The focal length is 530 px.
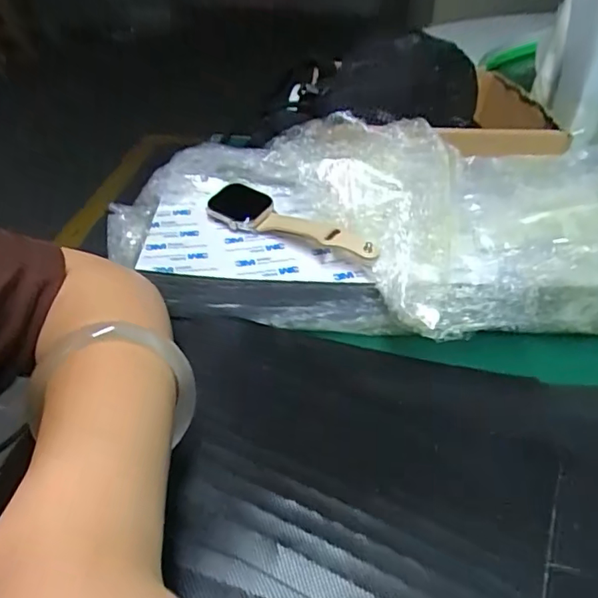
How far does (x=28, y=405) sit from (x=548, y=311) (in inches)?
12.09

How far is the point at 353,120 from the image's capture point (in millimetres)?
385

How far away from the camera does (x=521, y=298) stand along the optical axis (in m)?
0.31

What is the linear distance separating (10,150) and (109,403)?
1.775ft

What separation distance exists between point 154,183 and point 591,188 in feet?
1.03

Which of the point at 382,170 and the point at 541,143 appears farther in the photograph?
the point at 541,143

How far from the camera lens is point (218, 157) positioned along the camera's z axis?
40.6cm

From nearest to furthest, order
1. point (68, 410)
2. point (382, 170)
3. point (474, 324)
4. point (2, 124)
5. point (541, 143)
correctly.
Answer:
point (68, 410) < point (474, 324) < point (382, 170) < point (541, 143) < point (2, 124)

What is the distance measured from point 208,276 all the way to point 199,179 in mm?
98

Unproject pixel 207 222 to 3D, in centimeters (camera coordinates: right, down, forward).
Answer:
(-6.3, -5.2, 36.7)

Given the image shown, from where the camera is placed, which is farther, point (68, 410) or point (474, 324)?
point (474, 324)

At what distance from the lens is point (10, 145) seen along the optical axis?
0.62 meters

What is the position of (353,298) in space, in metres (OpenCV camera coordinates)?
(0.034, -0.001, 0.327)

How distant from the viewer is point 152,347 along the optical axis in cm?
21.4

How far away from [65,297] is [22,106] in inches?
17.19

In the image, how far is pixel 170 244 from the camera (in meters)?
0.34

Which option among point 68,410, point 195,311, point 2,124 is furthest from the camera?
point 2,124

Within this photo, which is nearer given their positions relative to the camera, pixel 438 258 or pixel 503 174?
pixel 438 258

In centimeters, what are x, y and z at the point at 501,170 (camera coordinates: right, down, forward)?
(14.9, -9.5, 39.4)

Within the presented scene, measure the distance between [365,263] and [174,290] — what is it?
11.7 centimetres

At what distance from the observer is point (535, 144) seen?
1.397ft

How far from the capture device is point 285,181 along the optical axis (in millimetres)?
389

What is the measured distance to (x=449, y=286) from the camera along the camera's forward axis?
317 mm
